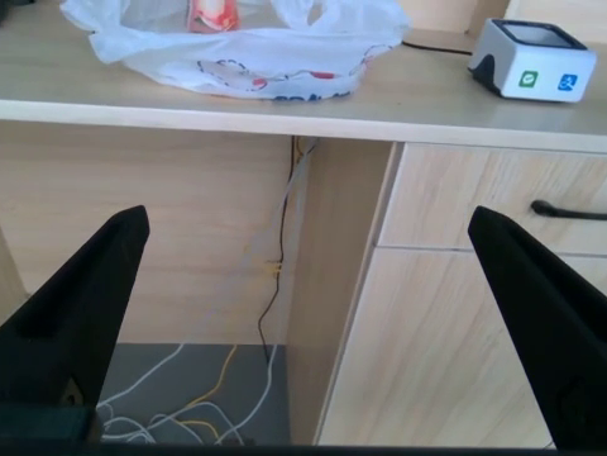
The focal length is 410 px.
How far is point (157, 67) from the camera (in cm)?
39.8
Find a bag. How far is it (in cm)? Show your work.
Location: (297, 55)
Edges: (94, 50), (388, 50)
Span in the image = 388 - 94 = 294 px
Physical span ≈ 29.2 cm
Distance = focal length * physical span / span in the image = 410 * 29.2 / 294 = 40.7 cm
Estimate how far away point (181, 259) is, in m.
1.09
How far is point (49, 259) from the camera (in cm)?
108.5
